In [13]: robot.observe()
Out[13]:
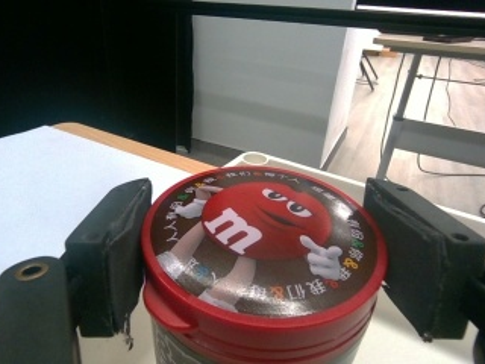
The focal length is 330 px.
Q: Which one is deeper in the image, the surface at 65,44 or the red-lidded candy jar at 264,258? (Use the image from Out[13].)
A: surface at 65,44
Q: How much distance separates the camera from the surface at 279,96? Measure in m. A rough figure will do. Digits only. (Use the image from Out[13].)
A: 1.6
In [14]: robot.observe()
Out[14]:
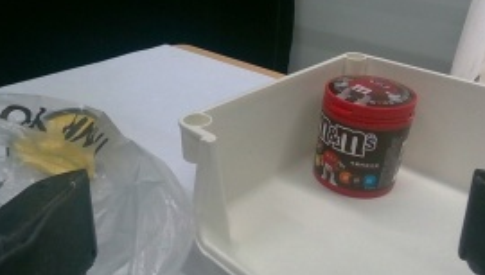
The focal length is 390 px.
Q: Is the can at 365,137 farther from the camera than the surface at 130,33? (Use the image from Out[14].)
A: No
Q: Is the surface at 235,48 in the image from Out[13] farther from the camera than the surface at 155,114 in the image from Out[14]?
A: Yes
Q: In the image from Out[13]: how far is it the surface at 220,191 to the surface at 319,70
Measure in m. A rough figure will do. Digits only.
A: 1.5
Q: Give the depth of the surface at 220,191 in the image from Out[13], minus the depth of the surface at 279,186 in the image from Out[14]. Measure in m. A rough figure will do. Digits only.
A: -0.2
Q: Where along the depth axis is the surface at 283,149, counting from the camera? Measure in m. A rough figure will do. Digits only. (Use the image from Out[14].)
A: 0.3
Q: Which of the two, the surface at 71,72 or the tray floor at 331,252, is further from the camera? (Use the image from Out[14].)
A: surface at 71,72
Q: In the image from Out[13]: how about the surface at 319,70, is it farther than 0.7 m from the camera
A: Yes
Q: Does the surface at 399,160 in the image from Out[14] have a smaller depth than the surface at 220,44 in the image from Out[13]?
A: Yes
